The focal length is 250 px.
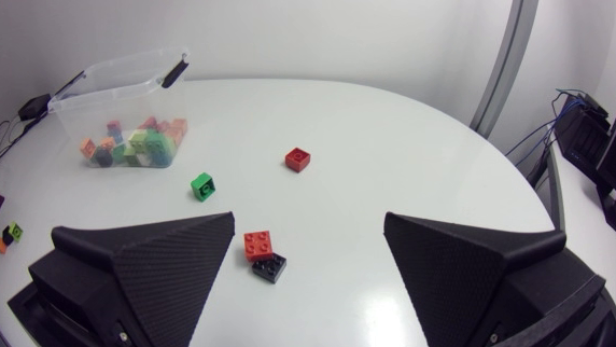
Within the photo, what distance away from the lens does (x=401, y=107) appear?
617 millimetres

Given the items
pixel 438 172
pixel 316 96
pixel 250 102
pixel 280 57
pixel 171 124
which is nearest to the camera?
pixel 171 124

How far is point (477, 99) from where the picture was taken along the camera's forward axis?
2.496 ft

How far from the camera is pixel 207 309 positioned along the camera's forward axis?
9.64 inches

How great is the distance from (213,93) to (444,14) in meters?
0.730

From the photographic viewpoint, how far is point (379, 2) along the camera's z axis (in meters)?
0.539

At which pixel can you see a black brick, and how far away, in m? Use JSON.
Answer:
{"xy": [267, 265], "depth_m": 0.278}

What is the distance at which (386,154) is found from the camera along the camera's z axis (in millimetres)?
469

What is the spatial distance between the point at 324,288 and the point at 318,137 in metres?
0.304

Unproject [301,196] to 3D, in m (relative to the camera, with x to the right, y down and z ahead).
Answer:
(-0.011, 0.036, 0.383)

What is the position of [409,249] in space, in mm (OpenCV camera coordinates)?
(42, 33, 93)

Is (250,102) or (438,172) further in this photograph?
(250,102)

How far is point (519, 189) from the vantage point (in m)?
0.409

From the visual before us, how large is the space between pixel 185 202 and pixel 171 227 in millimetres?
322

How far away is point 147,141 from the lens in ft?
1.158

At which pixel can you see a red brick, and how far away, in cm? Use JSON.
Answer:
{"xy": [260, 245], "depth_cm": 27.5}

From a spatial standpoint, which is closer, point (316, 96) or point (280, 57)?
point (316, 96)

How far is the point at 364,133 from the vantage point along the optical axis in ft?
1.694

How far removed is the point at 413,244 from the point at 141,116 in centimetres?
39.0
